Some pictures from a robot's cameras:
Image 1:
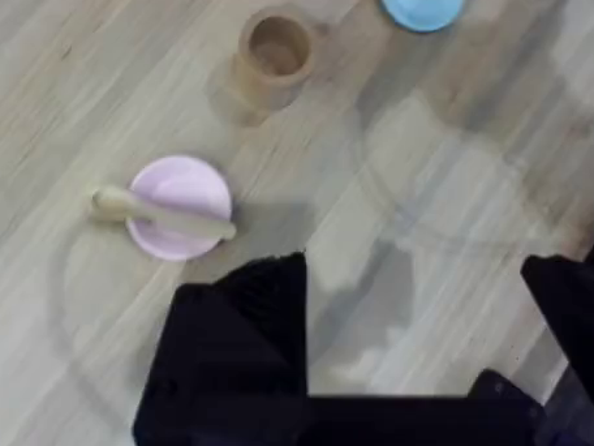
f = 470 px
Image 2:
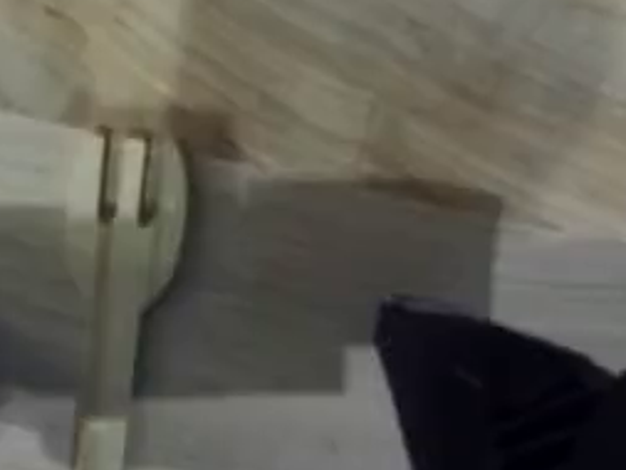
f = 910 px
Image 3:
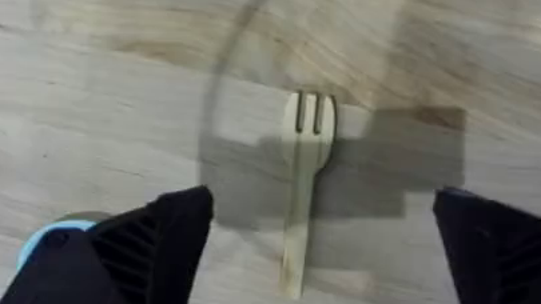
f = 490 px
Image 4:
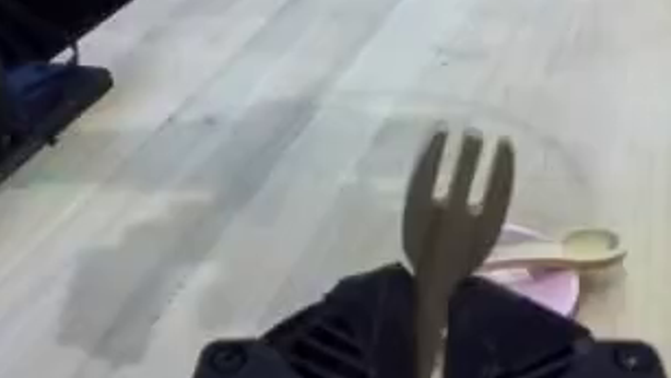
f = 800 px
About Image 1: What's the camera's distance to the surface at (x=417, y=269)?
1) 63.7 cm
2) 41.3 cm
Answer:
2
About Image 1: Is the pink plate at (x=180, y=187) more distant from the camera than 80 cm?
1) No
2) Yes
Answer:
1
